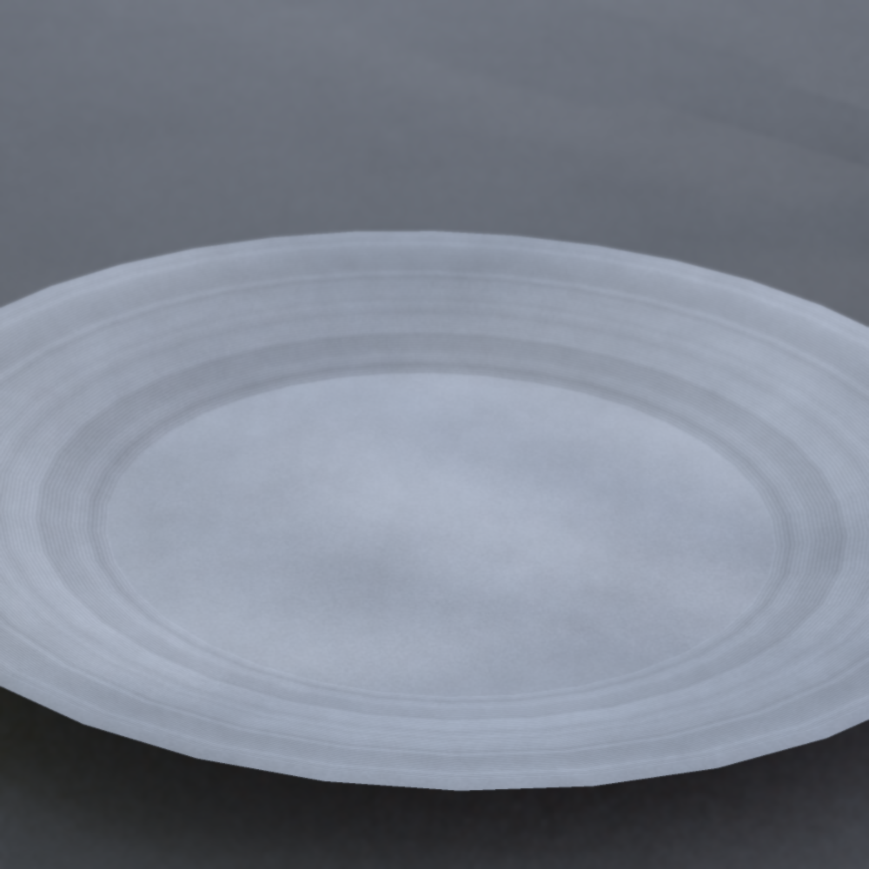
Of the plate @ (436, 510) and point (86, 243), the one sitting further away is point (86, 243).
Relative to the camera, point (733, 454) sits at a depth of 48.3 centimeters.
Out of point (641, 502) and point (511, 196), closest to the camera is point (641, 502).
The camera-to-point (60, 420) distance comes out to 47.6 centimeters.
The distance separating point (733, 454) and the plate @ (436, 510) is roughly 7.4 centimeters.
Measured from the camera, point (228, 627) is 41.0 centimeters away.
